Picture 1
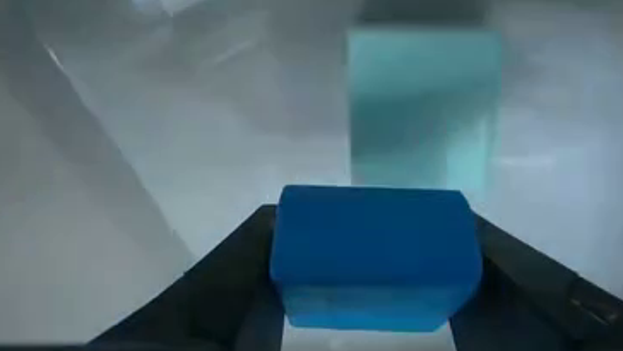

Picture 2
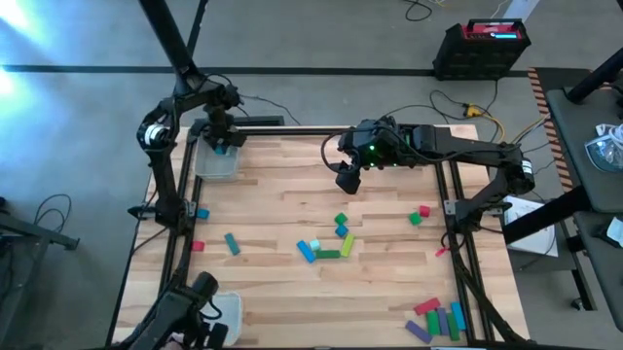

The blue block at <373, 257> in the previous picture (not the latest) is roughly 3 cm across.
